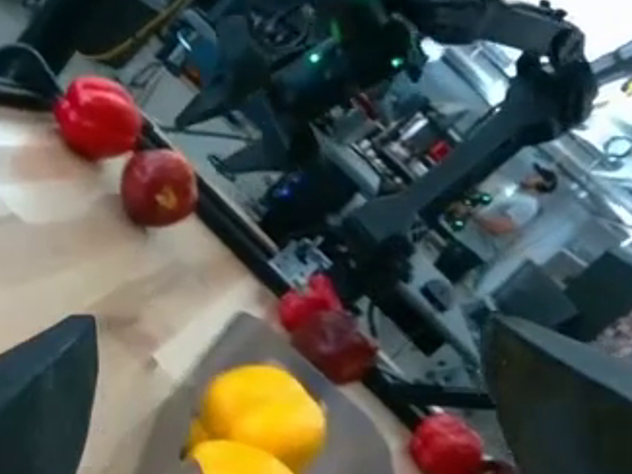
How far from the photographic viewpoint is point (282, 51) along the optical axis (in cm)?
55.5

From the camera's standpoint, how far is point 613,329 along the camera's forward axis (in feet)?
17.534

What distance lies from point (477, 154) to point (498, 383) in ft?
2.198

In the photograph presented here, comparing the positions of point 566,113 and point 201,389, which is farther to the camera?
point 566,113

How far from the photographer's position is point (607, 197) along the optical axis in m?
5.448

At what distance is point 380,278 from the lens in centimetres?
78.0

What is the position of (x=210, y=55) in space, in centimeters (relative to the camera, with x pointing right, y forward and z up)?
(-19.4, 112.9, 33.1)

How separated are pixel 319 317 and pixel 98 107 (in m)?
0.310

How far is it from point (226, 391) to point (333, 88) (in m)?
0.303

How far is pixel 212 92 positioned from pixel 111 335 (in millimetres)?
236

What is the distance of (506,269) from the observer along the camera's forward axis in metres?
5.610

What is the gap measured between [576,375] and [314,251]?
855mm

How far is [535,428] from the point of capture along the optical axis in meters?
0.095

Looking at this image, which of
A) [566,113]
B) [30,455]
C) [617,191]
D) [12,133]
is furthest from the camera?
[617,191]

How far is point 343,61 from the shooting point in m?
0.547

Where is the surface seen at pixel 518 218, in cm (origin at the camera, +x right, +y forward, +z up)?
(167.8, 556.6, 15.7)

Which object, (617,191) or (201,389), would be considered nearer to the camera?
(201,389)

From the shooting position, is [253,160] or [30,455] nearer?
[30,455]

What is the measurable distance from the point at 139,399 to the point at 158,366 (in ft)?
0.164

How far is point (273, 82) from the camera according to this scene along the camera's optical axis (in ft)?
1.796

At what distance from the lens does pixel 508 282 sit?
5.654 meters

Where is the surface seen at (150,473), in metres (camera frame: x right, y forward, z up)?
(-0.095, 0.352, -0.136)

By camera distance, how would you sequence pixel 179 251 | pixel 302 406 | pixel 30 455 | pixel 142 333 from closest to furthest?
pixel 30 455, pixel 302 406, pixel 142 333, pixel 179 251
